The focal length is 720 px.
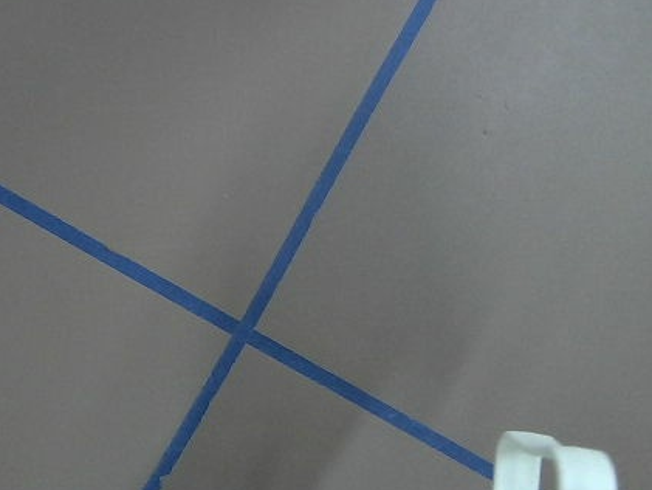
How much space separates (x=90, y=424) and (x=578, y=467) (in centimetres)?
29.0

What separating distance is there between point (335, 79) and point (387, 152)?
5.6 centimetres

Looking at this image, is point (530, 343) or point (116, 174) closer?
point (116, 174)

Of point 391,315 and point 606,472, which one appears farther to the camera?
point 391,315

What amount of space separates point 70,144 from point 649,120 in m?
0.368

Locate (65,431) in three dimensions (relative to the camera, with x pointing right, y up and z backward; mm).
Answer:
(-158, -114, -428)

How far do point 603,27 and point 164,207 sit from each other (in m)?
0.302

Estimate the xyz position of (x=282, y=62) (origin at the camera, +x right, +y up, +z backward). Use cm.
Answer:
(-2.7, 11.3, -44.5)

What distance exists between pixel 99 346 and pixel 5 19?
0.673ft

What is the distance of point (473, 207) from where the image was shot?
0.466 m

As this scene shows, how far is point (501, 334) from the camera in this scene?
0.470 meters

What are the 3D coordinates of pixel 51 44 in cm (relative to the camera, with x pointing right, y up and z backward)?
(-16.5, 12.1, -42.4)

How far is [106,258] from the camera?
43.0 centimetres

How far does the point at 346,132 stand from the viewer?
1.483 ft

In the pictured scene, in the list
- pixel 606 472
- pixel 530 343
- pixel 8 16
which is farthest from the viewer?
pixel 530 343

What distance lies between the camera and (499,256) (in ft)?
1.538

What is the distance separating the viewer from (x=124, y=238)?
1.418ft

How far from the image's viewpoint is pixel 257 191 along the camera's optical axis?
444 mm

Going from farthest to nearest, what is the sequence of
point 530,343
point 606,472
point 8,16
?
point 530,343 > point 8,16 > point 606,472

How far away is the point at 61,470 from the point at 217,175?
0.203m

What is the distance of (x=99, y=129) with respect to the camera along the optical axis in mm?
429

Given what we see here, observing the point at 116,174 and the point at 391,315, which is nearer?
the point at 116,174

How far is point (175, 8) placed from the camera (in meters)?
0.435
